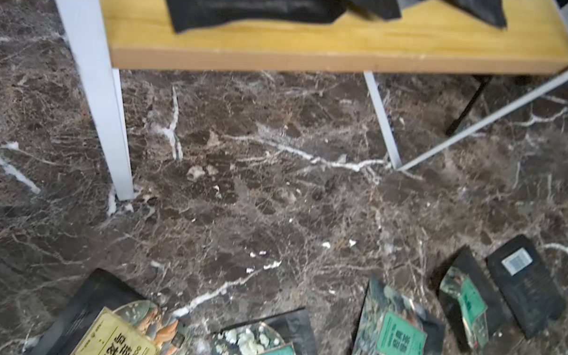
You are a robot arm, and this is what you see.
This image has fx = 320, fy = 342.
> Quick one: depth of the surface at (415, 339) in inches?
~11.8 inches
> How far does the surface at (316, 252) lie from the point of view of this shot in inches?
~11.7 inches
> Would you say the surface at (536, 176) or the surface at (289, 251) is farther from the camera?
The surface at (536, 176)
